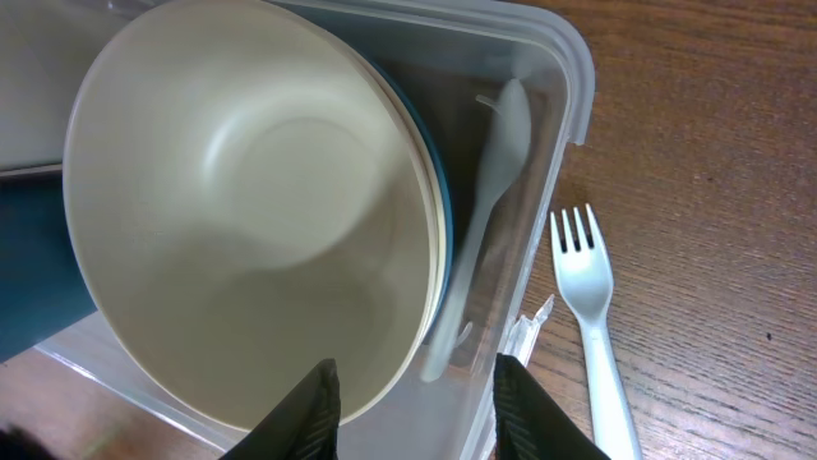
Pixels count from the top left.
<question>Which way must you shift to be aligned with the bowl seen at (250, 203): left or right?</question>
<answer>Left.</answer>
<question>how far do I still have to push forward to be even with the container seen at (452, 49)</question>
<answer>15.1 centimetres.</answer>
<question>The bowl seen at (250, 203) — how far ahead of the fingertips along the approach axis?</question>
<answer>14.3 centimetres.</answer>
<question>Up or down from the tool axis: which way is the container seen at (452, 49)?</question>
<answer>Up.</answer>
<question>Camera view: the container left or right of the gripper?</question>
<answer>Right.</answer>
